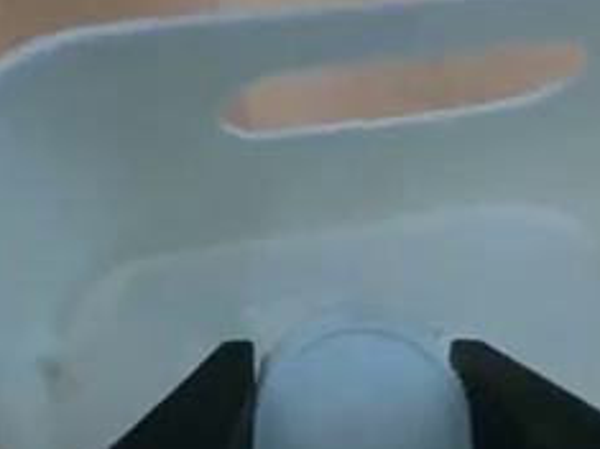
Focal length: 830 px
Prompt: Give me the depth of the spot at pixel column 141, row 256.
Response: 162 millimeters

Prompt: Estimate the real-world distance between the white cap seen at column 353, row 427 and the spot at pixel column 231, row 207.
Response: 71 millimeters

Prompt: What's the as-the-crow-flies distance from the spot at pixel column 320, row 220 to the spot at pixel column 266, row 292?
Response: 18 millimeters

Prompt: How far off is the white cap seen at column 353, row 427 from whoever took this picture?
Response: 90 millimeters

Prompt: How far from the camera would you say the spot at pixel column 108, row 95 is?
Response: 101 millimeters

